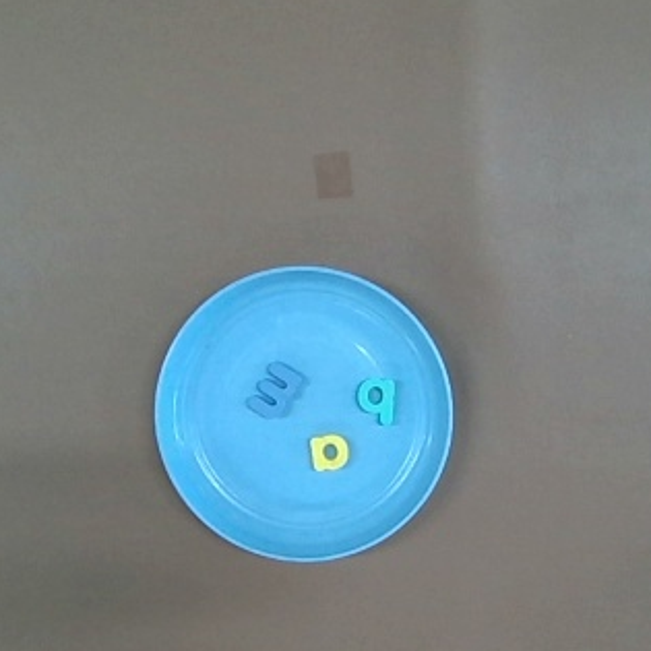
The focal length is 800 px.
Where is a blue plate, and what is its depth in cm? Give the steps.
Pixel: (249, 497)
Endpoints: (153, 414), (453, 414)
Apparent span = 453 - 153 = 300 px
Actual span ≈ 20.0 cm
Distance = focal length * actual span / apparent span = 800 * 20.0 / 300 = 53.3 cm
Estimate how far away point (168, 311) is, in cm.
54.8
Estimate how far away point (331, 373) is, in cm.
54.7
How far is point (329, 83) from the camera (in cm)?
52.9
